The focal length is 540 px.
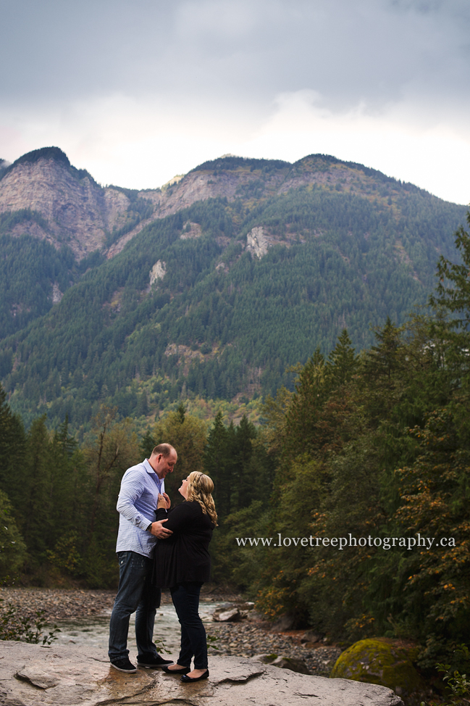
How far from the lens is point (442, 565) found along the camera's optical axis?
13562 mm

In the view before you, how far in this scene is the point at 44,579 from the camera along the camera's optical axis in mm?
45781

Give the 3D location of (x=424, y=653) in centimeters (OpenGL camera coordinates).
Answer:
(478, -759, -1367)

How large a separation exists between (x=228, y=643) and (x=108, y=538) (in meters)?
29.1

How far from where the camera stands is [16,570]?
39.2 metres

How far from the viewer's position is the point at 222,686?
6.56 meters

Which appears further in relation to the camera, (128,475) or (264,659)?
(264,659)

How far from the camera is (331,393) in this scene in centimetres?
3697

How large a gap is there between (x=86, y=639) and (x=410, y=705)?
17.4 metres

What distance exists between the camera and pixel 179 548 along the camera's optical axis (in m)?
6.93

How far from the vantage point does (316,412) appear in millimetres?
36125

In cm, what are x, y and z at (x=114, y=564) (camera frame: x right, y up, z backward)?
(-1130, -1984, -5081)

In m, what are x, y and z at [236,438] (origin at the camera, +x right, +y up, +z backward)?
(0.17, -10.23, -64.44)

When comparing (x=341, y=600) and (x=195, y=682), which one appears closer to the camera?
(x=195, y=682)

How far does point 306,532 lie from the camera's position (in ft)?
97.2

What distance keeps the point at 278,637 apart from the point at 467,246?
2184 cm

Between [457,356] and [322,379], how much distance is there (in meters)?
25.1

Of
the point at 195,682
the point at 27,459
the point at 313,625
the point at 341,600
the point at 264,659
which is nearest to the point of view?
the point at 195,682

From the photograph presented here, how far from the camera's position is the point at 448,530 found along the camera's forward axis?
1460 centimetres

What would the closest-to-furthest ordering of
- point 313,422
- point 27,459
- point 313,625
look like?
point 313,625
point 313,422
point 27,459

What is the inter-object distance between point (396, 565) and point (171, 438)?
162 ft

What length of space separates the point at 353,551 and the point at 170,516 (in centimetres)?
1632

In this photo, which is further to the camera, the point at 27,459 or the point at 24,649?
the point at 27,459
